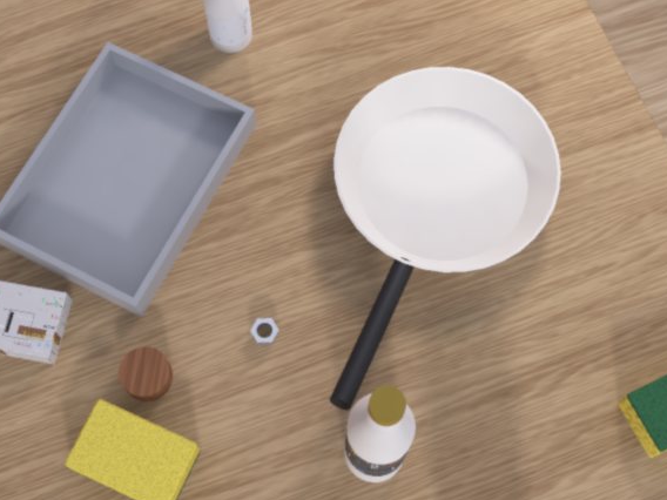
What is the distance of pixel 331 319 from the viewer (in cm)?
110.3

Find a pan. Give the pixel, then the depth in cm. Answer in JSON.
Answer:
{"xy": [440, 184], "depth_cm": 115.4}

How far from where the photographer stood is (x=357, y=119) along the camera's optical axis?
1145 mm

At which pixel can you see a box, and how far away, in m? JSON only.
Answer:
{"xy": [21, 321], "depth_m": 1.070}

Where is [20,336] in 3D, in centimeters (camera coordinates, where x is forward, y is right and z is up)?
(106.4, -32.1, -8.9)

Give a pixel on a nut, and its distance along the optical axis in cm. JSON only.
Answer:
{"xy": [258, 326], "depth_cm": 109.2}

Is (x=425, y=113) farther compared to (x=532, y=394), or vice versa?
(x=425, y=113)

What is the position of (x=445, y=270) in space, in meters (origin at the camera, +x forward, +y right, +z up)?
(1.076, 0.115, -0.021)

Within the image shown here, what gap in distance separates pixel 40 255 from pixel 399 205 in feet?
1.27

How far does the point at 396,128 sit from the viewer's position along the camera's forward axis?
1177 mm

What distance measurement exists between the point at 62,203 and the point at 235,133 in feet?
0.68

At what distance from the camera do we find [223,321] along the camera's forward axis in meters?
1.10

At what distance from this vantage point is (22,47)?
3.985 feet

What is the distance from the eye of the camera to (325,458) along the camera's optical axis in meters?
1.05

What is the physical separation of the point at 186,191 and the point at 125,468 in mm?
312

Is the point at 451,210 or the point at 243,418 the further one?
the point at 451,210

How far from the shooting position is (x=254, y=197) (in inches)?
45.31

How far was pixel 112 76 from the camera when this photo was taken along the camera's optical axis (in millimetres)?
1198

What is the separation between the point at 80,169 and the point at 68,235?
79mm
